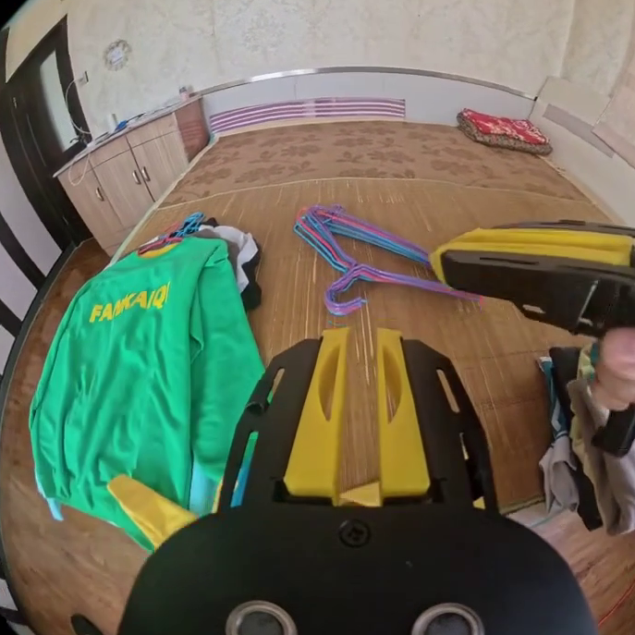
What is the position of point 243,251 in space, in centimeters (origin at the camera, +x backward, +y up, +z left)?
(-64.2, 16.4, 18.9)

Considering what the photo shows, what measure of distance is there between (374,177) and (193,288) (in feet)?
2.688

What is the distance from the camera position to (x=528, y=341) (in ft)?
1.478

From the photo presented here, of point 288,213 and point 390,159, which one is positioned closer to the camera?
point 288,213

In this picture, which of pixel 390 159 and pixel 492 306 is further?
pixel 390 159

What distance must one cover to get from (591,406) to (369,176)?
1037 mm

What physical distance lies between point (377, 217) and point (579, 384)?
695mm

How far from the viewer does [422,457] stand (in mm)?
62

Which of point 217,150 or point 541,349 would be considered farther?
point 217,150

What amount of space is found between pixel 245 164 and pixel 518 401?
1457mm

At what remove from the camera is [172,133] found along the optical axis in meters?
1.274

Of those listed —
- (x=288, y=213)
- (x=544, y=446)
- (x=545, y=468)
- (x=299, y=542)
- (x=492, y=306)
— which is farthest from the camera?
(x=288, y=213)

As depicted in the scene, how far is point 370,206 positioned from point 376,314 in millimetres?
452

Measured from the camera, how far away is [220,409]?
16.88 inches

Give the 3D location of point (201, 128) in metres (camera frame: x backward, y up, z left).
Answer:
(-1.532, 1.342, 0.897)

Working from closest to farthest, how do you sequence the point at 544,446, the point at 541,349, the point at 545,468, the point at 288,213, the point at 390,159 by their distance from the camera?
the point at 545,468
the point at 544,446
the point at 541,349
the point at 288,213
the point at 390,159

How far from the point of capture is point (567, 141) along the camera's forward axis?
38.45 inches

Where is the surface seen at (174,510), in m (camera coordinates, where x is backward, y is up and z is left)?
(-0.316, -0.296, 0.244)

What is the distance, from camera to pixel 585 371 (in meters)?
0.249

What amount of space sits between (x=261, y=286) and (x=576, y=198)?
5.175 ft

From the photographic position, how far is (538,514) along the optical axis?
25.5cm

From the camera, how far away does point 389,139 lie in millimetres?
1264

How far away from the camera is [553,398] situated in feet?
1.177
